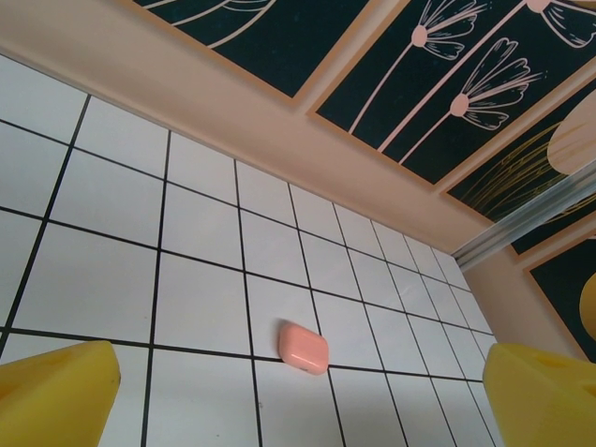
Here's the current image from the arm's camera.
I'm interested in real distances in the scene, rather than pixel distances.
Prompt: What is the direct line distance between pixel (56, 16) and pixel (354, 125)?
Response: The distance of pixel (56, 16) from pixel (354, 125) is about 404 millimeters.

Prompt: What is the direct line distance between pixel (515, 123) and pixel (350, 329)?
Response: The distance of pixel (515, 123) from pixel (350, 329) is about 463 millimeters.

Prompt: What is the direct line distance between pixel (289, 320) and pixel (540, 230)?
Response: The distance of pixel (289, 320) from pixel (540, 230) is about 683 millimeters.

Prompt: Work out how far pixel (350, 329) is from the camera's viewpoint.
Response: From the viewpoint of this photo, pixel (350, 329) is 483 millimeters away.

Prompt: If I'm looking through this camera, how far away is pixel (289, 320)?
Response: The camera sees pixel (289, 320) at a depth of 423 millimeters.

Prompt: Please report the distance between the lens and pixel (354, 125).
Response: Pixel (354, 125) has a depth from the camera of 583 millimeters.

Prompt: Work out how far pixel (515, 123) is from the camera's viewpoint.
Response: Along the camera's viewing axis, pixel (515, 123) is 637 millimeters out.

